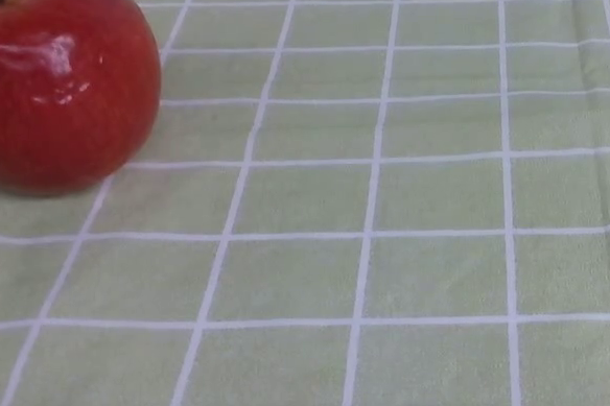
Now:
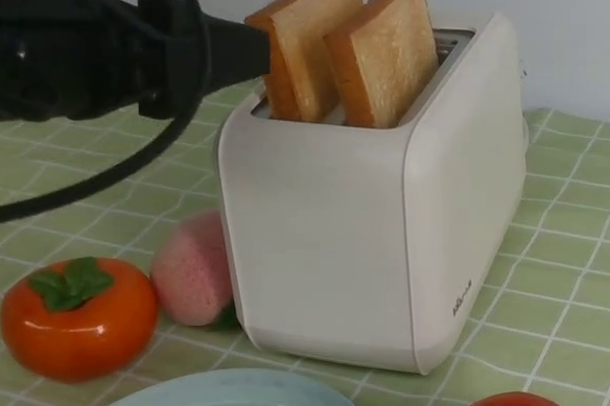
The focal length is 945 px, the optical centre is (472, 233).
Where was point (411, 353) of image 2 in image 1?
out of view
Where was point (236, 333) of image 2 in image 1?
out of view
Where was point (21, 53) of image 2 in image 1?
moved
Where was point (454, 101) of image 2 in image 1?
out of view
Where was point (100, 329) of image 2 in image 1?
out of view
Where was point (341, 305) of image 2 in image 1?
out of view
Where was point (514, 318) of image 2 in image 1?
out of view
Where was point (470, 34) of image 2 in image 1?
out of view
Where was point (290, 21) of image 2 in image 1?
out of view
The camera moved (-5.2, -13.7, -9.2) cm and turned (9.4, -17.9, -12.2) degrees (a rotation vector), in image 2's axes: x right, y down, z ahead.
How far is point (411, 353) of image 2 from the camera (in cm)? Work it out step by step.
Match in image 1: out of view, so can't triangulate
Depth by eye ≈ 53.6 cm
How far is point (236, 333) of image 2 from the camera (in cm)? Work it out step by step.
Match in image 1: out of view, so can't triangulate
Depth by eye ≈ 61.8 cm
